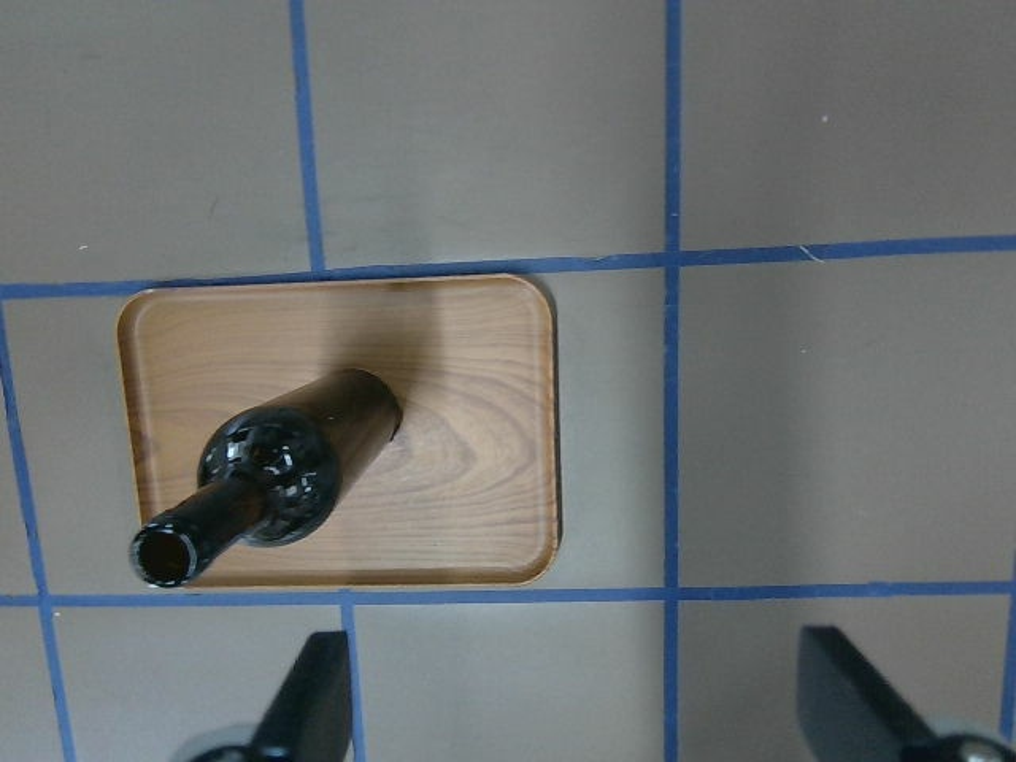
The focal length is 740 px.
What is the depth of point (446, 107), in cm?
49.2
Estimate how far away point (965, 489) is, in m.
0.504
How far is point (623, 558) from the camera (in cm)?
53.3
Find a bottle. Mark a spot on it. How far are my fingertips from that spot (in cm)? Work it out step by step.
Where the fingertips would meet: at (569, 647), depth ≈ 16.0 cm
Bottle: at (277, 467), depth ≈ 35.4 cm
Forward = object depth - fingertip depth = 35.4 - 16.0 = 19.4 cm
Right of the fingertips ≈ -12.6 cm
Down from the fingertips ≈ -1.7 cm
Distance = √(forward² + right² + down²) = √(19.4² + (-12.6)² + (-1.7)²) = 23.2 cm
